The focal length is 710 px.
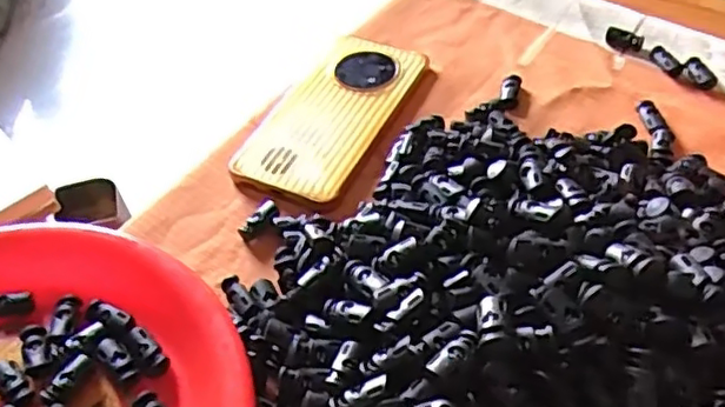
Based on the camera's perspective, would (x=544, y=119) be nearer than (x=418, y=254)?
No

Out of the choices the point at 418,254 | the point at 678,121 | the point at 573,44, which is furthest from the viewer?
the point at 573,44

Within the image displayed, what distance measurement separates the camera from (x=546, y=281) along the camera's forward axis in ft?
1.04

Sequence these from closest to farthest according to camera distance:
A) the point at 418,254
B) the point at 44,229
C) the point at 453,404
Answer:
the point at 453,404, the point at 418,254, the point at 44,229

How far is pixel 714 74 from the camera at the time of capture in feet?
1.64

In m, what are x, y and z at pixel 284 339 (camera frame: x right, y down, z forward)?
(-0.038, 0.066, 0.344)

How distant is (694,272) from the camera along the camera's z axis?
316 millimetres

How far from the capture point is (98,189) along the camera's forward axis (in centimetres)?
115.0

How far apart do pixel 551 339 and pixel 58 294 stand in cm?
26.6

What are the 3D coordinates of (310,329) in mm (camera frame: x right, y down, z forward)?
(-26, 62, 351)

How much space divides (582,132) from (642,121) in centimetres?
4.0

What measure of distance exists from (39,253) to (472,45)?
339 mm

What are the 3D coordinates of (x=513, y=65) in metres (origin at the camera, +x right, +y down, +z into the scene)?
(0.112, -0.102, 0.525)

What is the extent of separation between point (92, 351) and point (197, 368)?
0.06 meters

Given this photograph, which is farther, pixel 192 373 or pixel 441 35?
pixel 441 35

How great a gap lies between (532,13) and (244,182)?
0.27 meters

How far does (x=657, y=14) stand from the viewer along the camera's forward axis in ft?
1.84

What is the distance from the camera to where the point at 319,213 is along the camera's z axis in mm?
419

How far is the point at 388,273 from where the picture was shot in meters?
0.34

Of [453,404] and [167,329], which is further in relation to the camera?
[167,329]

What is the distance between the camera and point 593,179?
0.40 metres

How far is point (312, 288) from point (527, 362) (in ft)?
0.38

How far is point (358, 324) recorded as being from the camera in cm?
33.2
